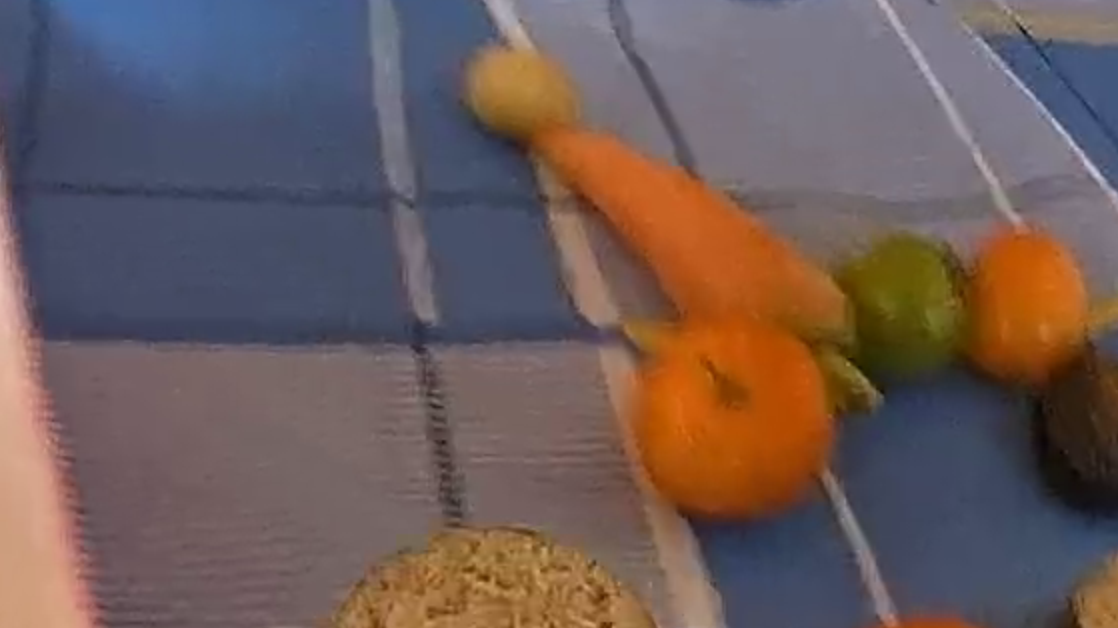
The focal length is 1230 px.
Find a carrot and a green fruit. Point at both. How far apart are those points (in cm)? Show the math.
Carrot: at (709, 255), depth: about 26.3 cm
Green fruit: at (909, 299), depth: about 25.7 cm
Offset in the image plane: about 4.5 cm
Depth offset = 26.3 - 25.7 = 0.6 cm
Straight-line distance = sqrt(offset in the image plane^2 + depth offset^2) = sqrt(4.5^2 + 0.6^2) = 4.5 cm
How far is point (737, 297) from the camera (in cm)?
25.3
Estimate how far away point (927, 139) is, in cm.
34.1
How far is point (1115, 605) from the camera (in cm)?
19.7
